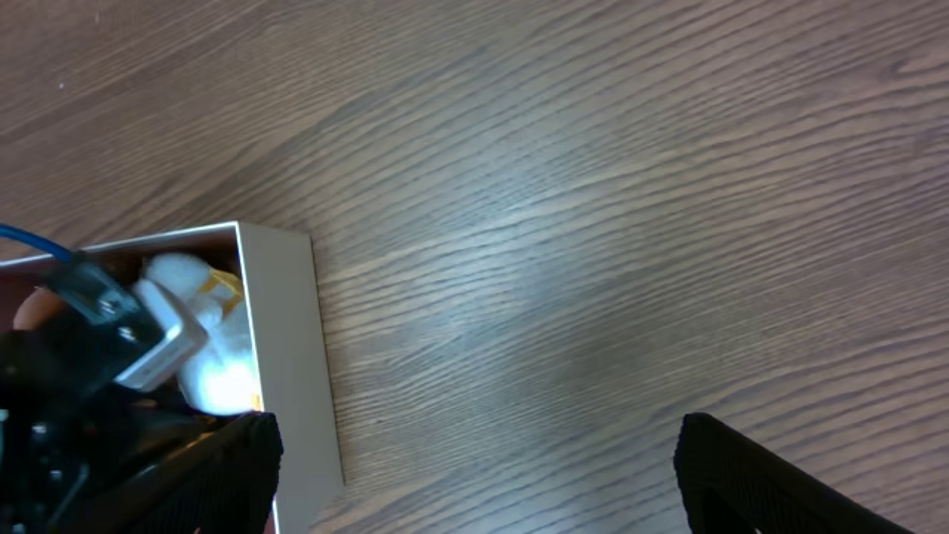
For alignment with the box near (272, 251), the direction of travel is left.
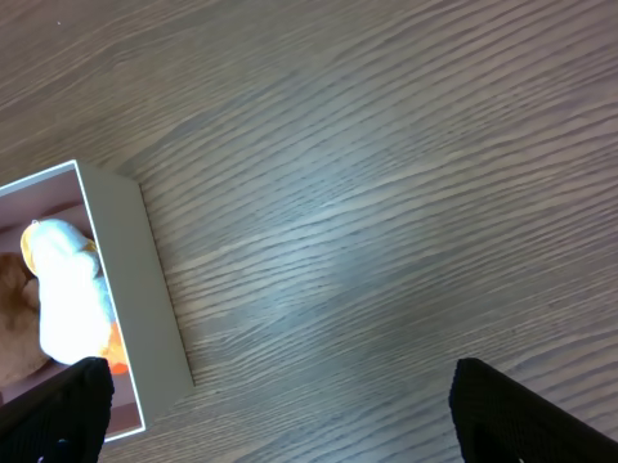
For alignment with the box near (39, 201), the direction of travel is left.
